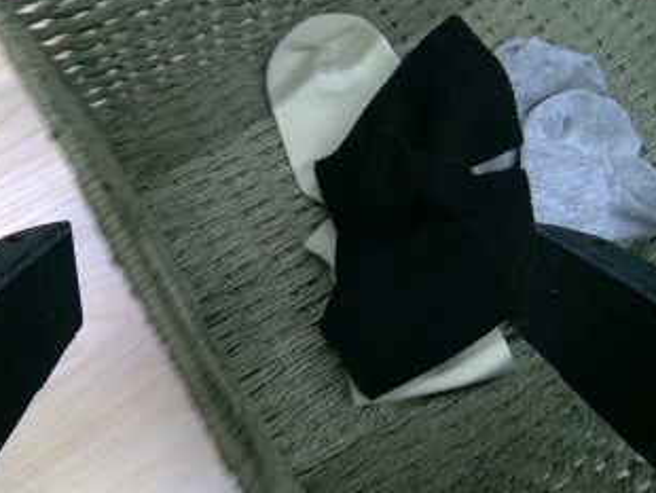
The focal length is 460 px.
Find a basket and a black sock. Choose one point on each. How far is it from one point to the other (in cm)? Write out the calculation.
Basket: pixel (140, 58), depth ≈ 22.3 cm
Black sock: pixel (439, 297), depth ≈ 19.4 cm
Difference across the image ≈ 17.6 cm
Depth difference = 22.3 − 19.4 = 2.9 cm
Distance = √(difference across the image² + depth difference²) = √(17.6² + 2.9²) = 17.8 cm
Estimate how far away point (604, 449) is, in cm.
22.0
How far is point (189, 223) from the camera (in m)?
0.243
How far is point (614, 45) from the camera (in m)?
0.269
